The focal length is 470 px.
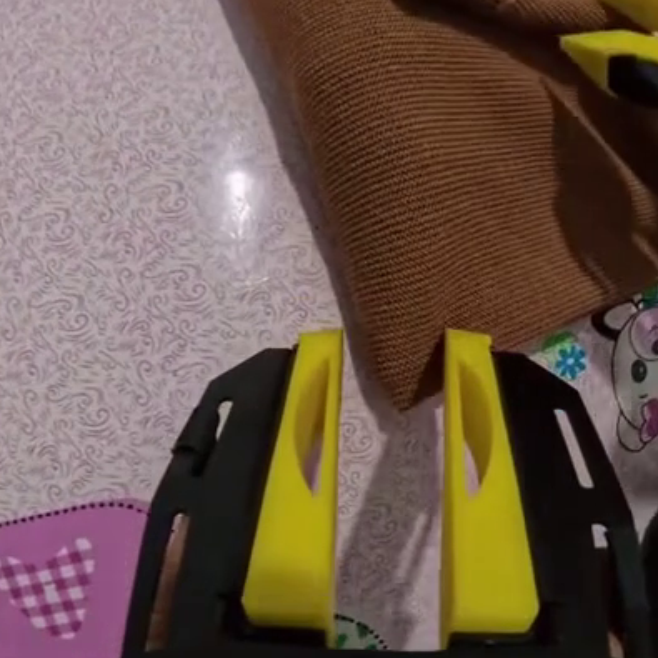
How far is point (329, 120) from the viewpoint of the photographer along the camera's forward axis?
19.9cm

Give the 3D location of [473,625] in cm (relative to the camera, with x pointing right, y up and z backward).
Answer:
(2.1, -4.4, -5.9)

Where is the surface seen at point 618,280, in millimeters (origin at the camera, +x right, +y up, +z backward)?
(168, 29, -239)

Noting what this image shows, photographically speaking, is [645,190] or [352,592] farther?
[645,190]

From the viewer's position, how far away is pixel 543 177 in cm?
22.0

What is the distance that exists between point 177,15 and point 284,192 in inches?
5.31

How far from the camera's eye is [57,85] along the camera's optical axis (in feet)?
0.719

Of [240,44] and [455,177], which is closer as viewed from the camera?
[455,177]

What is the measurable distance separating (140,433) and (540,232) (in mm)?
218

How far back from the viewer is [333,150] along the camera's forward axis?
201 millimetres

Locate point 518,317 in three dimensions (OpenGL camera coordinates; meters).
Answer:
(0.090, 0.006, -0.211)

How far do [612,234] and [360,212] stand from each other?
0.508 ft

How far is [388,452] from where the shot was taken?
225 mm

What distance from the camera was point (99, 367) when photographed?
207mm

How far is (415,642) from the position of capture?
0.691 feet

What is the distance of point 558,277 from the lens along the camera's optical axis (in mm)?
222

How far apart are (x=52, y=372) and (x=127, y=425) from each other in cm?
4.5

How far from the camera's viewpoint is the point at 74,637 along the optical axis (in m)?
0.181

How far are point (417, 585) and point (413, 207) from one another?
0.186 meters
